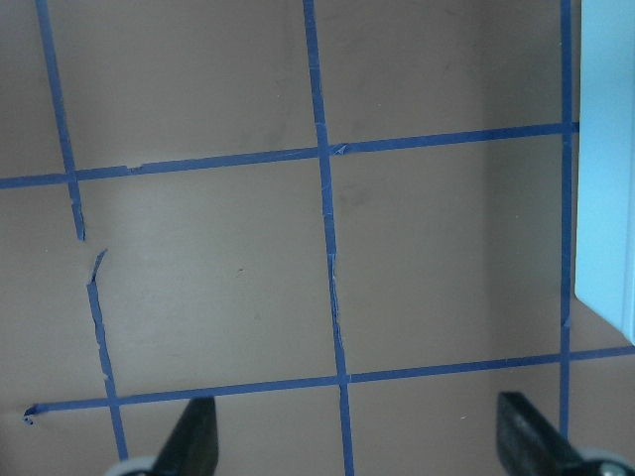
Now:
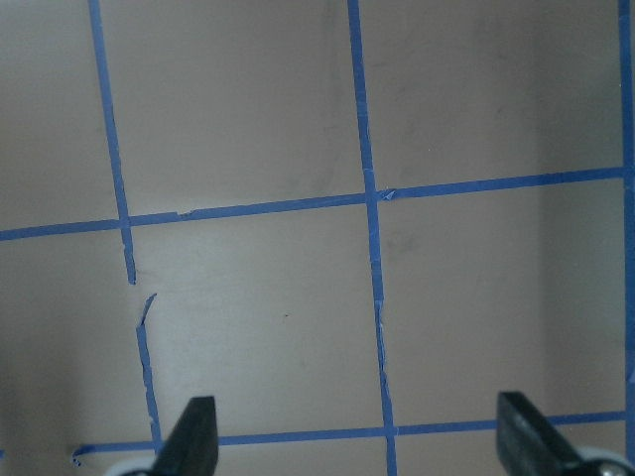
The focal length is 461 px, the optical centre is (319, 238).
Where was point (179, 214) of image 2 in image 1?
[128, 168]
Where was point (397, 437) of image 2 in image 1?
[350, 385]
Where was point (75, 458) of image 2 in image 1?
[27, 417]
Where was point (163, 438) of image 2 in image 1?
[118, 395]
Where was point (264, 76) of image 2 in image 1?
[214, 26]
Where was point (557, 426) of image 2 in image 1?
[498, 370]
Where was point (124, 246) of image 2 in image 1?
[72, 201]
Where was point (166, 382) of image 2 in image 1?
[119, 339]
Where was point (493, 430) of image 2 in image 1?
[440, 376]
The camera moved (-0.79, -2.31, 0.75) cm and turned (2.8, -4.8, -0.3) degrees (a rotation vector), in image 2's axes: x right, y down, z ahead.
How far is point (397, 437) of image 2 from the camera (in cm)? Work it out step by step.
In image 1: (350, 385)
Lens distortion: small
With the camera's turn undone = (350, 385) rotated by (-2.8, 4.8, 0.3) degrees = (389, 412)
Parallax in y = 412 − 437 = -25 px
Pixels from centre = 412 − 238 = 174 px
Depth = (focal length × move down − pixels from centre × move ahead) / parallax = (461 × (-2.31) − 174 × 0.75) / (-25) = (-1064.91 − 130.5) / (-25) = -1195.41 / (-25) = 47.8 cm
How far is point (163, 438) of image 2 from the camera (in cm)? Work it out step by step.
In image 1: (118, 395)
Lens distortion: small
With the camera's turn undone = (118, 395) rotated by (-2.8, 4.8, 0.3) degrees = (159, 414)
Parallax in y = 414 − 438 = -24 px
Pixels from centre = 414 − 238 = 176 px
Depth = (focal length × move down − pixels from centre × move ahead) / parallax = (461 × (-2.31) − 176 × 0.75) / (-24) = (-1064.91 − 132) / (-24) = -1196.91 / (-24) = 49.9 cm
